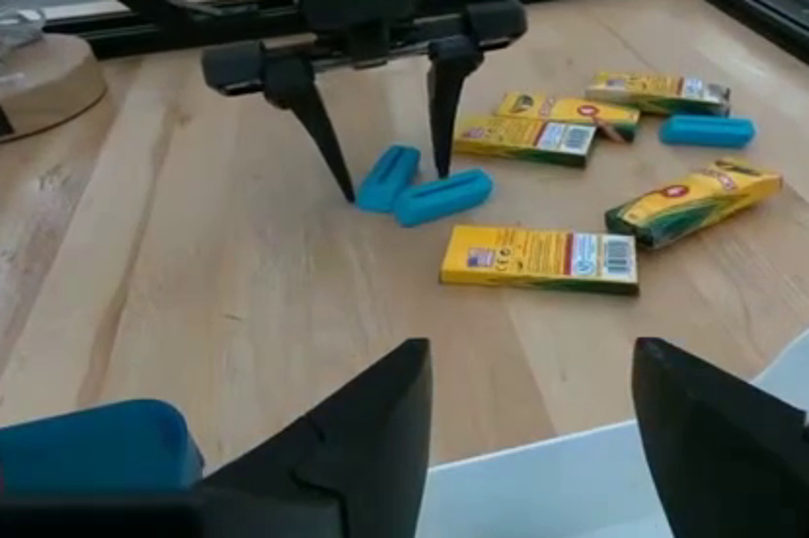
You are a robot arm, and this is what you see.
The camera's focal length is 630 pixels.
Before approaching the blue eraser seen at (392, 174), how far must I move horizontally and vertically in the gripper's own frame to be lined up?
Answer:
left: 0.058m, then down: 0.032m
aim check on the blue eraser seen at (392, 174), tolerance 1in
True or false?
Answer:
false
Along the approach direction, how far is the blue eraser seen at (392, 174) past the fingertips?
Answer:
0.277m
